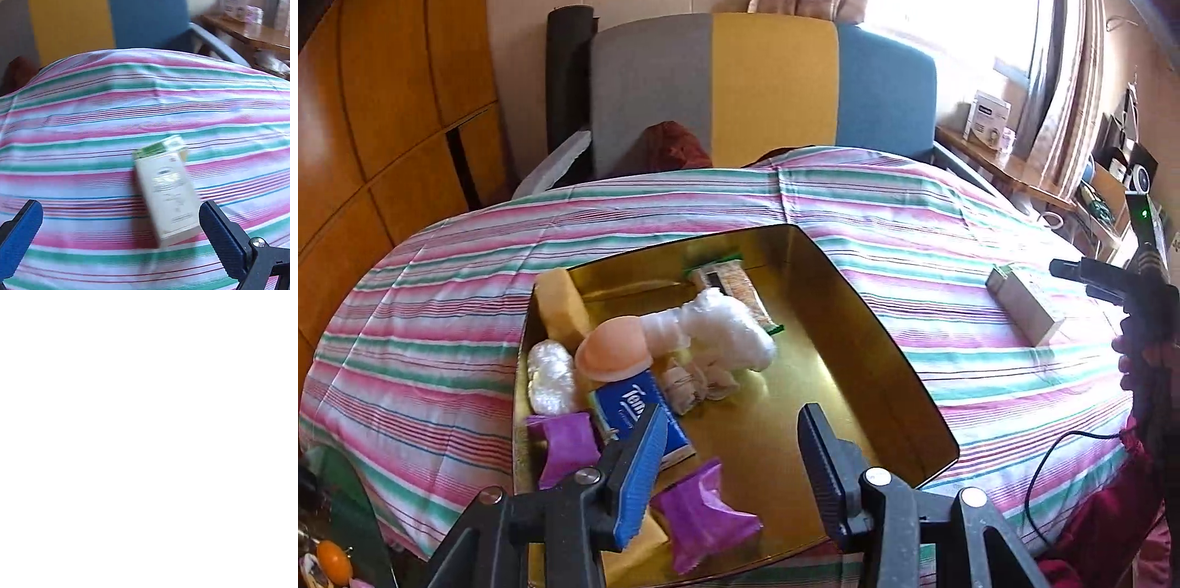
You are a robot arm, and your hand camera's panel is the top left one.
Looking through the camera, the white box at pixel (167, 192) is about 19 cm away.
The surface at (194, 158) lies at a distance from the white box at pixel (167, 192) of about 11 cm.
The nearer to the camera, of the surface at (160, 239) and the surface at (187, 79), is the surface at (160, 239).
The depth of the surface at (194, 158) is 27 cm.
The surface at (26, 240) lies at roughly 7 cm from the camera.
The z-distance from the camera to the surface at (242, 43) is 68 cm.
